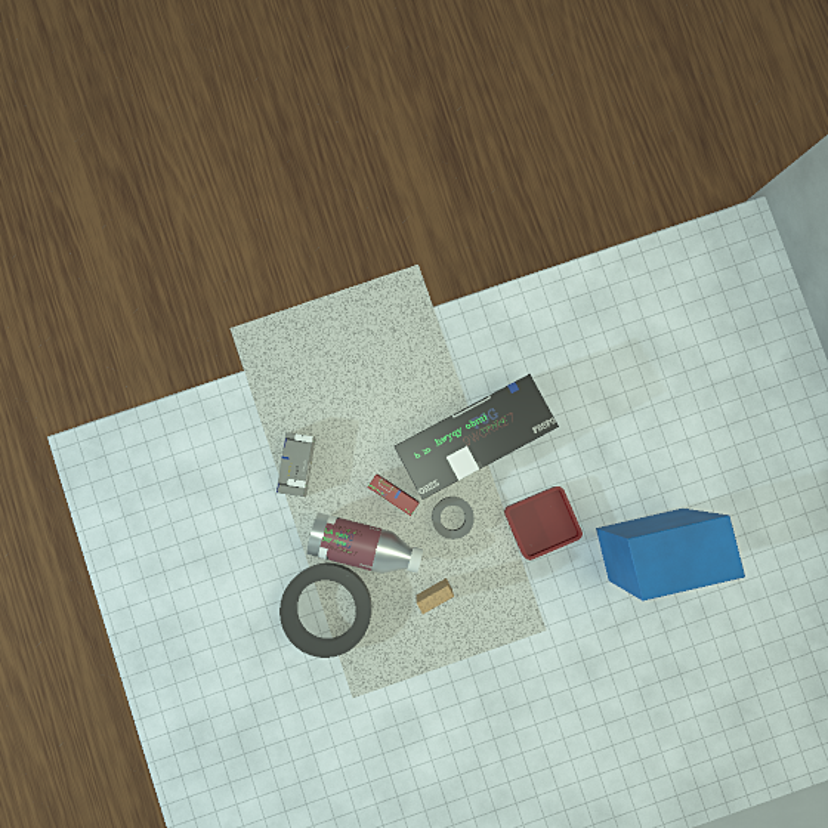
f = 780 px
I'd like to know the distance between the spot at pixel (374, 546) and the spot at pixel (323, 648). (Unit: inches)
Approx. 6 inches
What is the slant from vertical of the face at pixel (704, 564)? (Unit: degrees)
Approx. 90°
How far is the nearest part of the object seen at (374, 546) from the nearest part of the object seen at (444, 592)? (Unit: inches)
Approx. 1 inch
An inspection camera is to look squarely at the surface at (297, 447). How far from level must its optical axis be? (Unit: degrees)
Approx. 90°
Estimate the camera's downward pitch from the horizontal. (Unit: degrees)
Approx. 86°
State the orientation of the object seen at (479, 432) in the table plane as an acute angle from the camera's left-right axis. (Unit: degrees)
Approx. 28°
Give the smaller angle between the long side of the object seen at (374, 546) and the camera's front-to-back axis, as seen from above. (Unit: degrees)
Approx. 72°
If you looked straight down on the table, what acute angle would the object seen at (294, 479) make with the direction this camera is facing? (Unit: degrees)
Approx. 13°
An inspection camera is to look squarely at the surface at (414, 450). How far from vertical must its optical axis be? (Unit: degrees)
Approx. 0°
